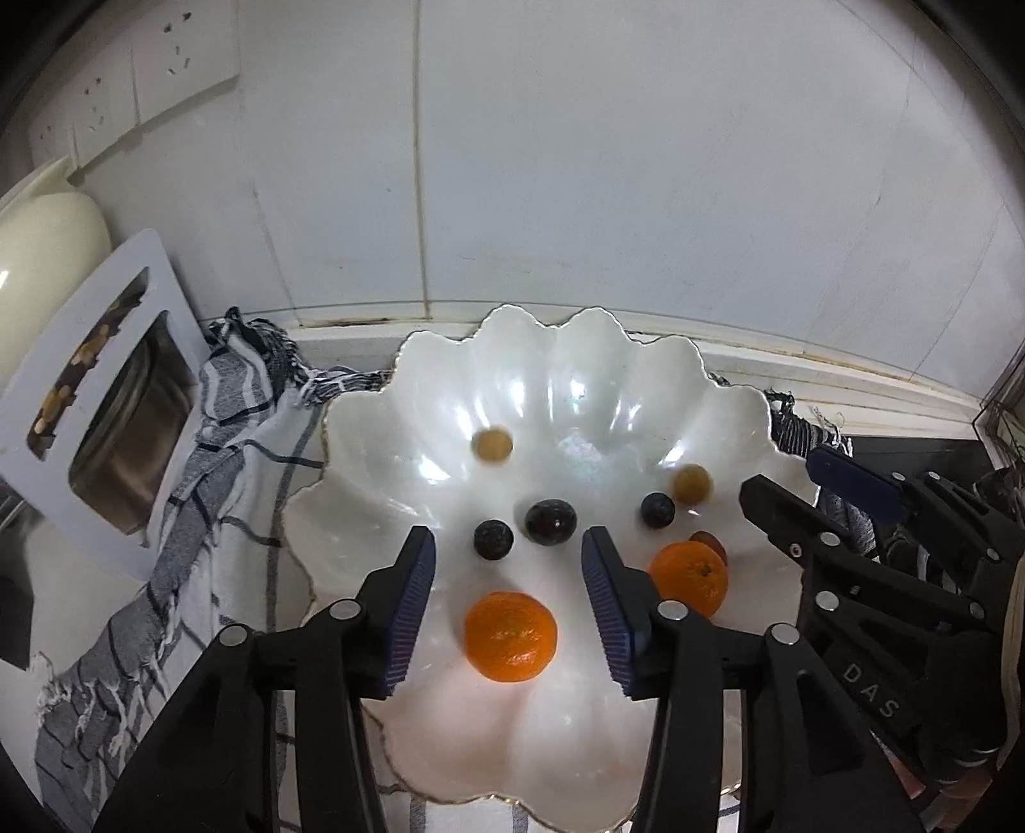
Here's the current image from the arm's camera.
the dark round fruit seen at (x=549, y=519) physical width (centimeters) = 2.8
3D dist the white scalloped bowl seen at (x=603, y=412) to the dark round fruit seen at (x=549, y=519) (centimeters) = 9.5
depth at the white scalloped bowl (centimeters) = 26.4
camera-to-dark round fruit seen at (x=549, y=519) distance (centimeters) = 20.4
